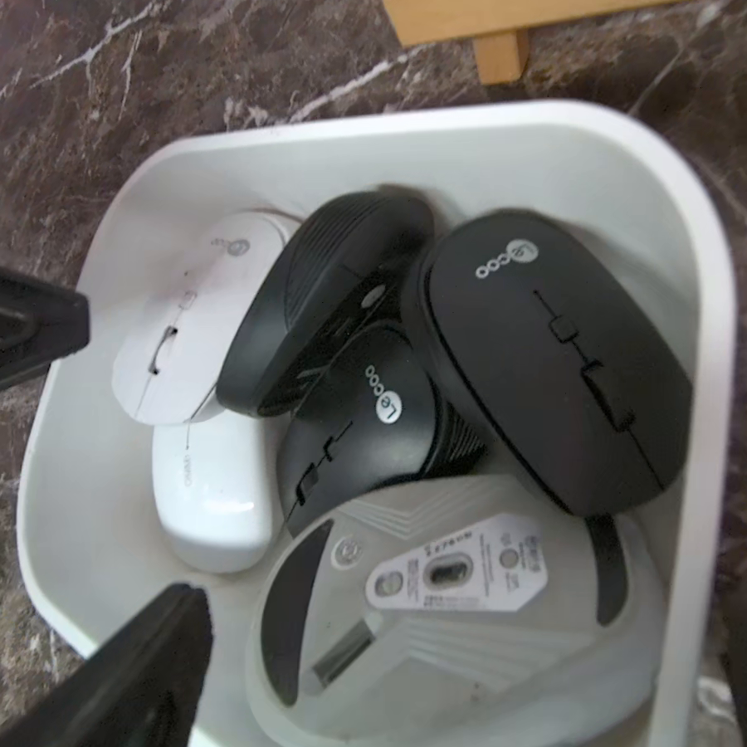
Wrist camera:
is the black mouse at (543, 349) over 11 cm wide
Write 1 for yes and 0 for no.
0
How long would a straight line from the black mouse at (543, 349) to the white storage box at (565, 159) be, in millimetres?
47 mm
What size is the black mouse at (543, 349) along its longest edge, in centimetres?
8.7 cm
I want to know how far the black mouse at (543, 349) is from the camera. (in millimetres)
147 mm
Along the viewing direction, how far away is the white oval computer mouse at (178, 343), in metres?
0.209 m
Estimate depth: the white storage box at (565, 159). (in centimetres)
14.6 cm
